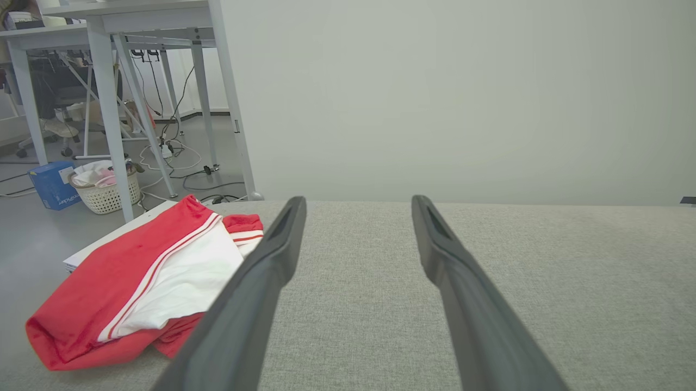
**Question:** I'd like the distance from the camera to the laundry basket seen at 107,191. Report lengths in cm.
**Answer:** about 109.2 cm

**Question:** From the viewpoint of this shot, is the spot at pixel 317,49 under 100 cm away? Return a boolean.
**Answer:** true

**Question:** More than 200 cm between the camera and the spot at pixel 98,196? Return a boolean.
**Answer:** false

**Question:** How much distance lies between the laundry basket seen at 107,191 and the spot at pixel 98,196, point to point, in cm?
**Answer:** about 4.1 cm

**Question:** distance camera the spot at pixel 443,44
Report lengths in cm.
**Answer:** about 53.8 cm

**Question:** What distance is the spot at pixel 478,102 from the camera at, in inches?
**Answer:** about 22.8 in

